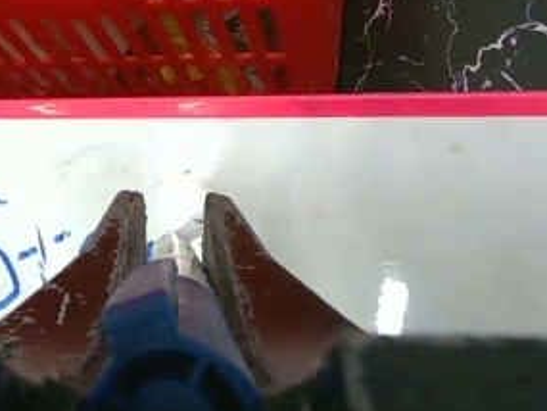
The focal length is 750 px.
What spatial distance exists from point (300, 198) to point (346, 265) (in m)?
0.021

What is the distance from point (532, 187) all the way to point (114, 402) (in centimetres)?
14.2

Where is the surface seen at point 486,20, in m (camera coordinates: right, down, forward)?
(0.114, -0.100, 0.411)

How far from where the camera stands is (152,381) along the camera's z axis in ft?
0.225

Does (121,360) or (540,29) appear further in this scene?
(540,29)

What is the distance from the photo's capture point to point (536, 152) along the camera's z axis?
184mm

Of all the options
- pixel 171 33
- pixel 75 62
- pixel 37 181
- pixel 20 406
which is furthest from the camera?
pixel 75 62

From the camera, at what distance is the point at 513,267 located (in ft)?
0.628

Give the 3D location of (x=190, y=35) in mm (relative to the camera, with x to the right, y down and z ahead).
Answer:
(-37, -76, 331)

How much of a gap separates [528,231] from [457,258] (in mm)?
18

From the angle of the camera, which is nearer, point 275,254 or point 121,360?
point 121,360

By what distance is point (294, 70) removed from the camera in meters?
0.355

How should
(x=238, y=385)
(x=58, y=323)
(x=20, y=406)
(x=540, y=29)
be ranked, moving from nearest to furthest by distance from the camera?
(x=20, y=406), (x=238, y=385), (x=58, y=323), (x=540, y=29)

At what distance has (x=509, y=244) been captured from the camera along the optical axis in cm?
19.0

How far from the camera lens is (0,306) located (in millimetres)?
231

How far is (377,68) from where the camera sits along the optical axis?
412mm

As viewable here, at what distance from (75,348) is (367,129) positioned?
12.7 cm

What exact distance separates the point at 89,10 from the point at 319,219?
0.576ft

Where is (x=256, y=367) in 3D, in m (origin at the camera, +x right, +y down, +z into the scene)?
(-0.002, 0.015, 0.073)

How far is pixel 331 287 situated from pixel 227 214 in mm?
76

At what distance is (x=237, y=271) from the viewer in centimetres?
10.4

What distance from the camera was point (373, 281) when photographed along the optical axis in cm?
20.1
